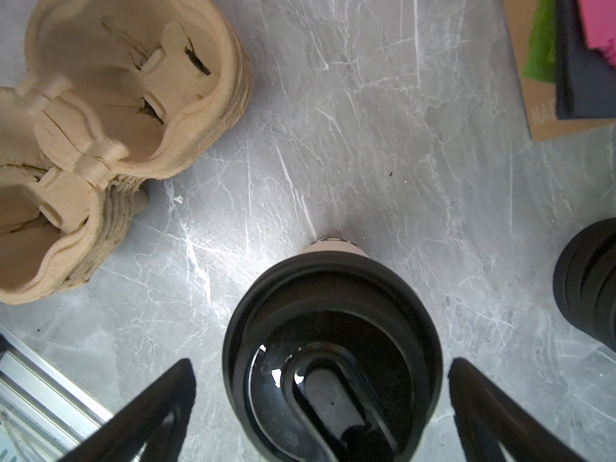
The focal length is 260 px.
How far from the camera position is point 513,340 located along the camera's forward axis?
8.08 inches

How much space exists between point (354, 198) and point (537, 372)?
202 millimetres

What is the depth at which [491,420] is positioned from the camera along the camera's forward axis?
7.0 cm

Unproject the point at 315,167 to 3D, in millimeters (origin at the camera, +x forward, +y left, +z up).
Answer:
(203, -7, 47)

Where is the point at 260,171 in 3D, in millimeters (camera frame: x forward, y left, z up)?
(208, 38, 45)

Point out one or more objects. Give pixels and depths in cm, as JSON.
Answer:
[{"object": "black dome lid", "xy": [332, 320], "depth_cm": 8.9}]

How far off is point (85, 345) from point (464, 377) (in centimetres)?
30.9

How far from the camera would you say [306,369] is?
0.292 feet

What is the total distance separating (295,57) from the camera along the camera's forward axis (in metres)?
0.193

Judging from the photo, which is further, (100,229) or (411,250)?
(411,250)

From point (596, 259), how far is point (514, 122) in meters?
0.105

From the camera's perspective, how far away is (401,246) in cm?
20.4

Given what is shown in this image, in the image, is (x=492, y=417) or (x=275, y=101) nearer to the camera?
(x=492, y=417)

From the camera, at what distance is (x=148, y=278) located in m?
0.234

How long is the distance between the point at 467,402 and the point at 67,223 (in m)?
0.264

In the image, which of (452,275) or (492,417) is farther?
(452,275)

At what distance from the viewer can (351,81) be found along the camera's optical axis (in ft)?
0.625

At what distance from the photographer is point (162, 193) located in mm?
221
